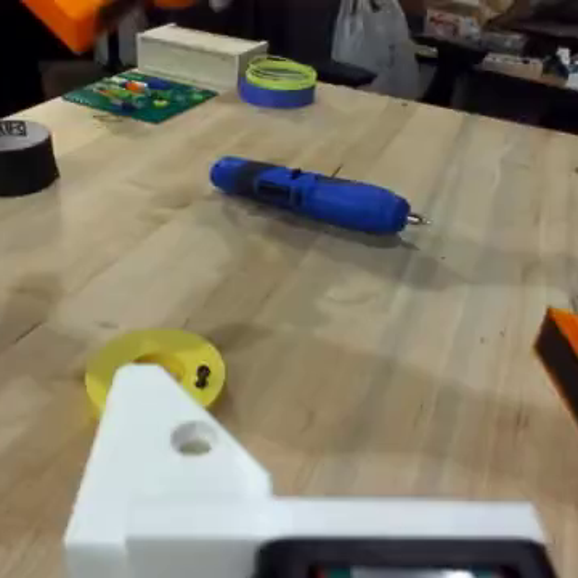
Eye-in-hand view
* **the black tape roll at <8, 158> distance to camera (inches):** 22.1
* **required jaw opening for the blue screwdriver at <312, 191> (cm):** 4.2
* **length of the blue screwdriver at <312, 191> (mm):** 210
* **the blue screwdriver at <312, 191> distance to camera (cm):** 56.4
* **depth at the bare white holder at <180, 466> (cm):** 12.3
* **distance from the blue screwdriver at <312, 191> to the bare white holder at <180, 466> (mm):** 466
